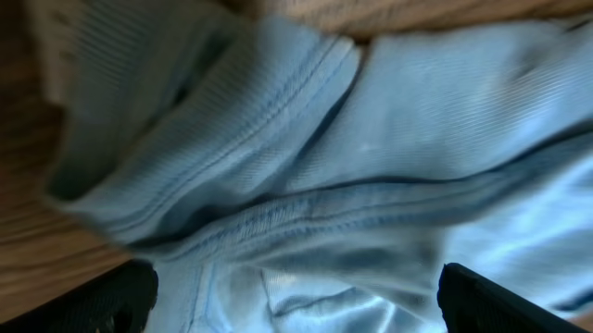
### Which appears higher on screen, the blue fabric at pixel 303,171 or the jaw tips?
the blue fabric at pixel 303,171

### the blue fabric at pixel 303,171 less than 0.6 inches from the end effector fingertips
no

